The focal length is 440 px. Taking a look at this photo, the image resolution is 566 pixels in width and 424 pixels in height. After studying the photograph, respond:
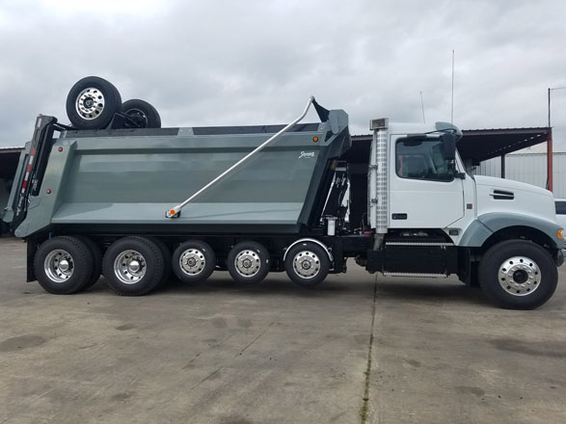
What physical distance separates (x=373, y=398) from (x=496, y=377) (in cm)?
125

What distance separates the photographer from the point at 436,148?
6.65m

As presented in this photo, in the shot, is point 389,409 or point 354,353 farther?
point 354,353

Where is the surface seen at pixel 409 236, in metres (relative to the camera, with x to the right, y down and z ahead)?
(1.97, 0.38, 6.88)

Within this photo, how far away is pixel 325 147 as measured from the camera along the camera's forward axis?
6922mm

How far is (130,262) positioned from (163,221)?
97 centimetres

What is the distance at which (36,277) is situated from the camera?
25.1 ft

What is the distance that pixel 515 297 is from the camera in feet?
21.1

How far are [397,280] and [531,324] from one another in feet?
11.5

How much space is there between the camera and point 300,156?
276 inches

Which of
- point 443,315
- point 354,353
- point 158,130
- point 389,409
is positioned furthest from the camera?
point 158,130

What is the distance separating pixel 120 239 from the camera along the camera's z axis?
761cm

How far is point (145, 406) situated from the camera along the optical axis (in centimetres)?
329

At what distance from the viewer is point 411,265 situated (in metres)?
6.74

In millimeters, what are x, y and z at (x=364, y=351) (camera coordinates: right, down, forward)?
(842, 1432, 4535)

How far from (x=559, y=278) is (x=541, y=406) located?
7.55m

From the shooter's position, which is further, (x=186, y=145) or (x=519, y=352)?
(x=186, y=145)

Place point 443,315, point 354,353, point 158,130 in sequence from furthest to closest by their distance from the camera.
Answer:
1. point 158,130
2. point 443,315
3. point 354,353

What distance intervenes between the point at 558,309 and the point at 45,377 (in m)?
6.77

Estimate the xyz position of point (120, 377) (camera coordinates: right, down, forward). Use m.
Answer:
(-1.42, 1.44, 3.84)

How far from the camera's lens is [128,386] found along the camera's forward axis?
3.63m

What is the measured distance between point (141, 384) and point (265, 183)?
4041 millimetres

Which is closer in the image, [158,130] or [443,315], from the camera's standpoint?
[443,315]
